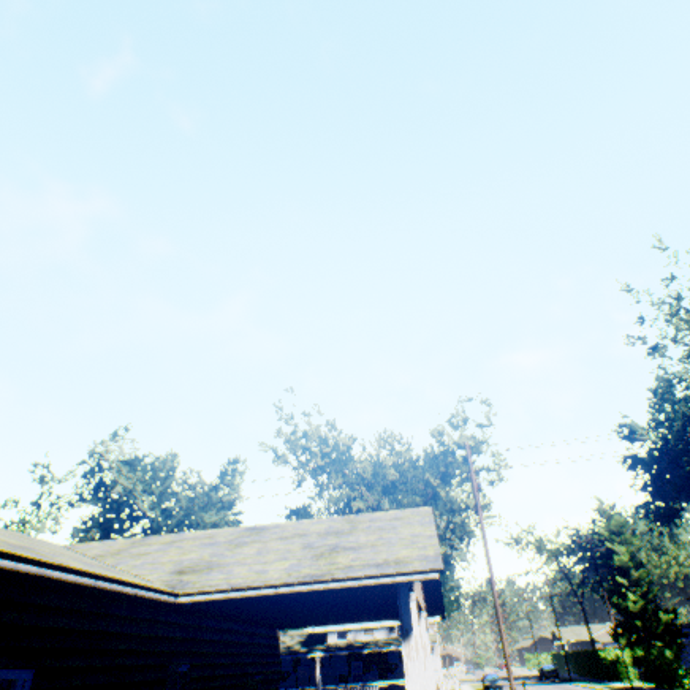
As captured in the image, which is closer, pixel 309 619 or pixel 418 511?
pixel 418 511

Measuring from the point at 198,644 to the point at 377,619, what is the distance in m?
7.07

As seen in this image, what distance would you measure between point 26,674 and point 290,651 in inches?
1783

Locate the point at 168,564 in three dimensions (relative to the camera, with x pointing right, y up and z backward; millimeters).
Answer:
(-3643, -4596, -10853)

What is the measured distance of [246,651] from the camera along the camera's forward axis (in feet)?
47.7

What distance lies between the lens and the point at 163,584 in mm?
9179

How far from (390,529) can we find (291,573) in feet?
11.1

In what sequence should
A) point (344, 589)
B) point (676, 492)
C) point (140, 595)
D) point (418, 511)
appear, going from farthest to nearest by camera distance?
1. point (676, 492)
2. point (418, 511)
3. point (344, 589)
4. point (140, 595)

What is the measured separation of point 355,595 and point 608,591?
6261cm

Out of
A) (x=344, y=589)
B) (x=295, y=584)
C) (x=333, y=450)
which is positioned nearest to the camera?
(x=295, y=584)

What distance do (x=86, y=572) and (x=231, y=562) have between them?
4.30m

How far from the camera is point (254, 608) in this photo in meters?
11.5

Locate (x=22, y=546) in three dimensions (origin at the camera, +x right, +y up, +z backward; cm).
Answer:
(-428, -271, -702)

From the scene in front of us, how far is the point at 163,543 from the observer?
44.2 feet

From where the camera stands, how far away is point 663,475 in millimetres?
73448

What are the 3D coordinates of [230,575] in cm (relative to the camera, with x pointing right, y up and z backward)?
(-202, -412, -925)

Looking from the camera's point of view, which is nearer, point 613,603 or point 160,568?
point 160,568

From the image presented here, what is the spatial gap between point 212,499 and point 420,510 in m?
72.7

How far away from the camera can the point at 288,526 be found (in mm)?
13767

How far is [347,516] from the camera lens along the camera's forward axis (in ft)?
46.4

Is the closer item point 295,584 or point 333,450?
point 295,584

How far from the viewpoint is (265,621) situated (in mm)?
14506

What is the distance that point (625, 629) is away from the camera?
58.6 metres
